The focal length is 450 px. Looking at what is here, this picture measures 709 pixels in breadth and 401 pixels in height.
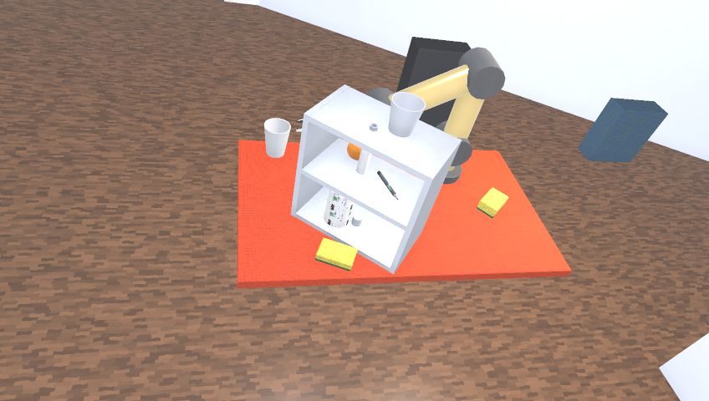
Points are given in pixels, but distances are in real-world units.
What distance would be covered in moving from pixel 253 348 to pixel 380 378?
0.535 meters

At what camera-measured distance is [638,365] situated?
2158 millimetres

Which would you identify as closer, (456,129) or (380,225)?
(380,225)

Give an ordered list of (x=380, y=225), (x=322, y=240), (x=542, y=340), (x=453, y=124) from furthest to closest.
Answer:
(x=542, y=340) > (x=453, y=124) > (x=380, y=225) > (x=322, y=240)

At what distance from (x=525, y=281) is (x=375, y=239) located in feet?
4.790

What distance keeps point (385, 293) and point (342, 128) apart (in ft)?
4.292

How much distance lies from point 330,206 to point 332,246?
107mm

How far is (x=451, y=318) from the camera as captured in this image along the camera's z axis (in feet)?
7.044

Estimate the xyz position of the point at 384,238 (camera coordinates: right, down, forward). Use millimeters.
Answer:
(83, 106, 1266)

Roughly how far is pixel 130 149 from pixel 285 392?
5.363 ft

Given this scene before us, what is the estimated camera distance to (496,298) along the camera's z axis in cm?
228.4

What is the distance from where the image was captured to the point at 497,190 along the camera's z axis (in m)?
1.482

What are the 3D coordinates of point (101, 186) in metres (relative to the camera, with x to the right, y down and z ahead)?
(-1.297, -0.071, 2.320)

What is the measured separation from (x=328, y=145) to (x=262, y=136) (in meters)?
1.708

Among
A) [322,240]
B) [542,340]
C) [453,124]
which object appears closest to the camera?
[322,240]

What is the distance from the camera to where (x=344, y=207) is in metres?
1.199

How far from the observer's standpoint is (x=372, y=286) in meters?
2.192

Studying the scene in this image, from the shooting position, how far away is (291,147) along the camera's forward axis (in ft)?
4.917

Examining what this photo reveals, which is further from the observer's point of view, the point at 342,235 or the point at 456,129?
the point at 456,129

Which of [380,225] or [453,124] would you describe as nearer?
[380,225]

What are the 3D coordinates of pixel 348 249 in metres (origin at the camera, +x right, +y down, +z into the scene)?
(-0.017, 0.130, 1.201)

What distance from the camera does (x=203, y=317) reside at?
191.8 cm

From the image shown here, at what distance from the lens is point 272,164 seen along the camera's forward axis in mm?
1422
